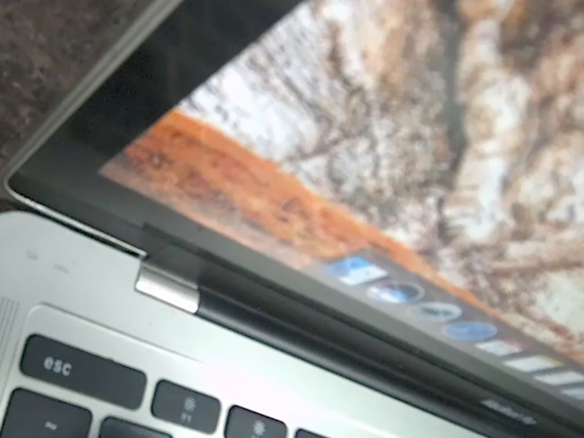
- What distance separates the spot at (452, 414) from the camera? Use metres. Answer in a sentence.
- The camera is 0.173 metres from the spot at (452, 414).
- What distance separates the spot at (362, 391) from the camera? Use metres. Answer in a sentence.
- The camera is 0.152 metres from the spot at (362, 391).
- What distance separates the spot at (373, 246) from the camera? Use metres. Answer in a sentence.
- The camera is 0.104 metres from the spot at (373, 246).
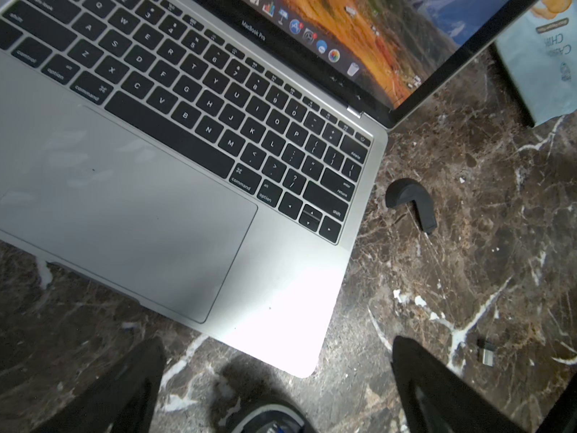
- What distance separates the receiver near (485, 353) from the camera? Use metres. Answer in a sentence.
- The camera is 0.237 metres from the receiver near (485, 353).
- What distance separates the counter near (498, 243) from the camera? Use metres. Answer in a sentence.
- The camera is 0.275 metres from the counter near (498, 243).
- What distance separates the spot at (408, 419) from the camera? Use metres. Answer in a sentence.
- The camera is 0.092 metres from the spot at (408, 419).
